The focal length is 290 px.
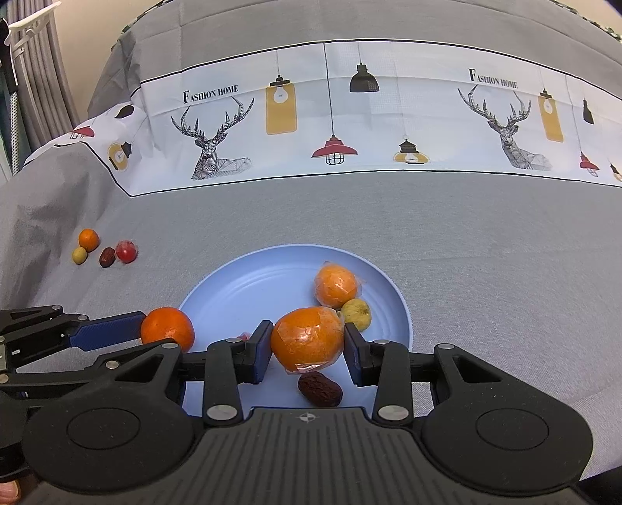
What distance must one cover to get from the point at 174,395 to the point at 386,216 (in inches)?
13.23

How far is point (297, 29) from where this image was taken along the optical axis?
463 millimetres

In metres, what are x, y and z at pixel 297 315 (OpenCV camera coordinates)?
(-0.005, 0.026, 0.137)

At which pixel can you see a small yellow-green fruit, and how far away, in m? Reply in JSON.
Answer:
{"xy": [356, 314], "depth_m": 0.228}

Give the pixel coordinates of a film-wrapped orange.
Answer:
[307, 342]

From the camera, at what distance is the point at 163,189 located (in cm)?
51.0

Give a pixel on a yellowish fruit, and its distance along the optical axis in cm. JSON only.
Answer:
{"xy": [79, 255], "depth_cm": 36.1}

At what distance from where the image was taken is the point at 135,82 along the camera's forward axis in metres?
0.53

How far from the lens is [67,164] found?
14.39 inches

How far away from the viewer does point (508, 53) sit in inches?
16.13

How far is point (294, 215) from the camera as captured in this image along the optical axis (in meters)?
0.39

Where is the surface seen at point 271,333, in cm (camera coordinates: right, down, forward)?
(-1.7, 3.4, 13.3)

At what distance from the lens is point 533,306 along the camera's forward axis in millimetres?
225

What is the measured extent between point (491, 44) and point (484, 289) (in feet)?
1.90

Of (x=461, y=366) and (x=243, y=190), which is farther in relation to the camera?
(x=243, y=190)

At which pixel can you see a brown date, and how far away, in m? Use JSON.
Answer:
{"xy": [320, 389], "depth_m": 0.186}

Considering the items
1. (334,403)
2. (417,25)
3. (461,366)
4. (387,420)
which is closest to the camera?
(387,420)

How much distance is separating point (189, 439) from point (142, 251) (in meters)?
0.39

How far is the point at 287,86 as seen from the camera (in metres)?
0.51

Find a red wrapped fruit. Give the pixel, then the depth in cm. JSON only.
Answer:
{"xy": [126, 251], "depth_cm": 34.4}

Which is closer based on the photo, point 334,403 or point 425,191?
point 334,403

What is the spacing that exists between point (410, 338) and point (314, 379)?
75 millimetres
